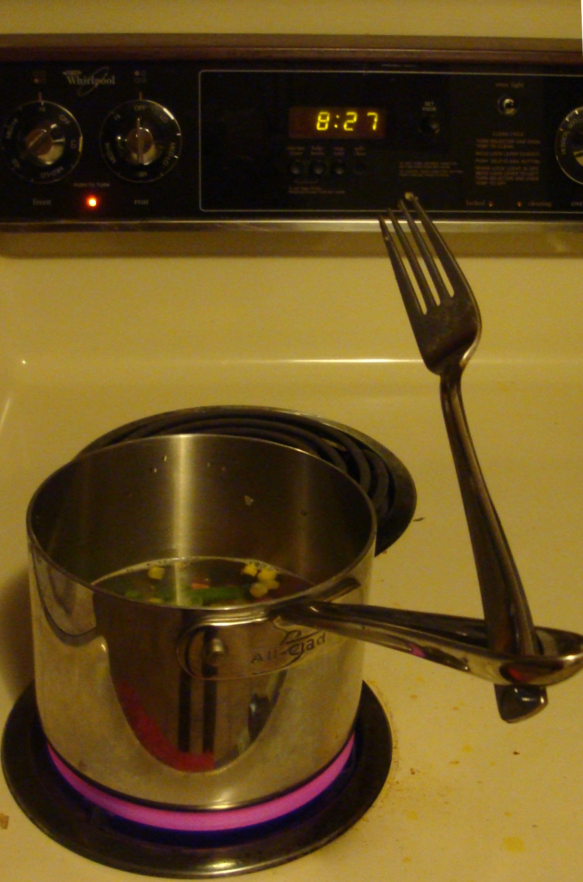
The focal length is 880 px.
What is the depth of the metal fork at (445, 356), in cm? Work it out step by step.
Endpoints: (412, 193), (538, 711)
Actual size ≈ 22.1 cm
Apparent size = √((538 − 412)² + (711 − 193)²) = 533 px
Depth = focal length × actual size / apparent size = 880 × 22.1 / 533 = 36.5 cm
